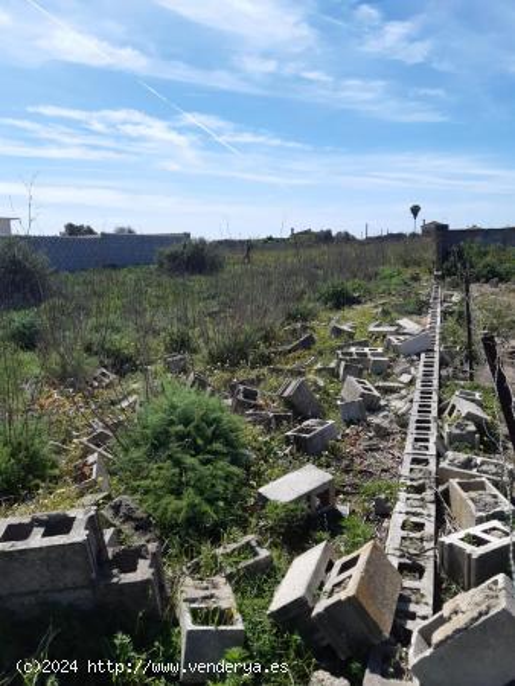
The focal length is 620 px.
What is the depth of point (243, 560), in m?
4.02
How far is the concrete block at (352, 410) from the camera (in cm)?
695.7
